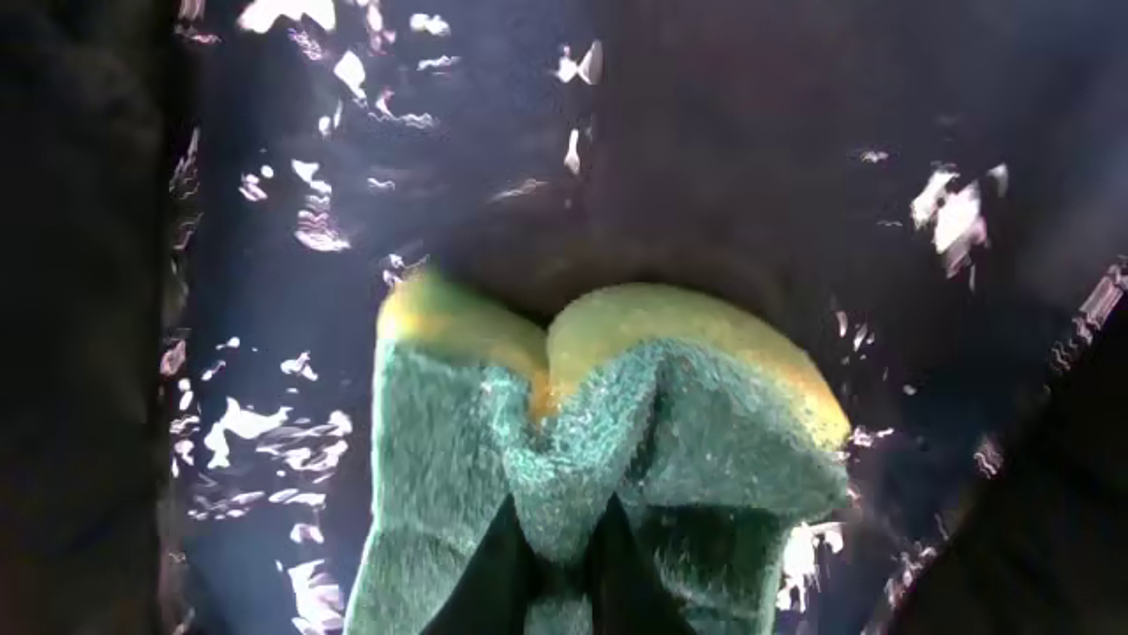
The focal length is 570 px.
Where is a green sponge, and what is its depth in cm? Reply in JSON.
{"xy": [660, 404], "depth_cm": 8.4}
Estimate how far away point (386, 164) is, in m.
0.102
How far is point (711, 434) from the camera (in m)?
0.086
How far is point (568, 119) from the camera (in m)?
0.099
